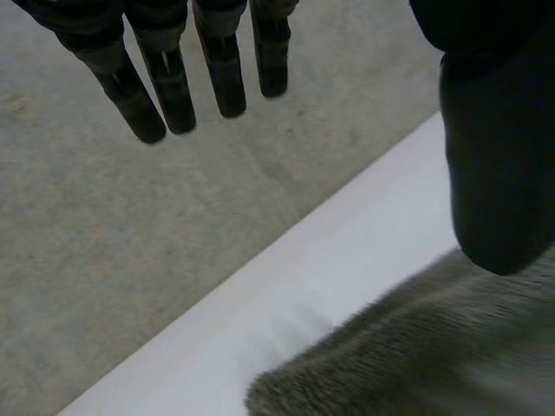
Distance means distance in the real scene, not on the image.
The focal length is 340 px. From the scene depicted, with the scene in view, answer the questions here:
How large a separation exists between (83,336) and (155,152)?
0.32 m

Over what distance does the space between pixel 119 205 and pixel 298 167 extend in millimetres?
322

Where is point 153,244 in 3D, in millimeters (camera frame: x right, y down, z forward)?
(-207, 57, 566)

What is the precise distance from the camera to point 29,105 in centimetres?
49.6

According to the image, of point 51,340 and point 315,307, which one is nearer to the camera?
point 315,307

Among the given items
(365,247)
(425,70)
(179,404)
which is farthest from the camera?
(425,70)

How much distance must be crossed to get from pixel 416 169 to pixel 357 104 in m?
0.22

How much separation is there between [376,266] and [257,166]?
1.070 feet

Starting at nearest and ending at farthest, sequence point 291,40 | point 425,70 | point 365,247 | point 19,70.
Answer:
point 365,247
point 19,70
point 291,40
point 425,70

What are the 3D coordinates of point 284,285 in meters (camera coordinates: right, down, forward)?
(0.008, 0.099, 0.452)

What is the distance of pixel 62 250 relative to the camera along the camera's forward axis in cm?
52.0

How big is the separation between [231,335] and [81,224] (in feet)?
1.00

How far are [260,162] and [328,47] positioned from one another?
10.55 inches

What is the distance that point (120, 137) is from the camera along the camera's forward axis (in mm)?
541

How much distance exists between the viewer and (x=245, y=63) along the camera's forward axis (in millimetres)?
606

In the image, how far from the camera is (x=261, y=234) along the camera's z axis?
632mm

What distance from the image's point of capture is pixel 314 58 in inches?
25.70

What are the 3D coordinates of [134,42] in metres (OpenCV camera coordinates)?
(-0.228, -0.268, 0.537)

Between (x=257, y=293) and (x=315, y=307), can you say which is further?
(x=257, y=293)

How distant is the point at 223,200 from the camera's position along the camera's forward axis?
1.983 ft

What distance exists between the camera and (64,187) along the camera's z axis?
0.52 metres

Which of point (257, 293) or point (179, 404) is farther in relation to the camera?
point (257, 293)

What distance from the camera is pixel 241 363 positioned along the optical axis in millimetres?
351
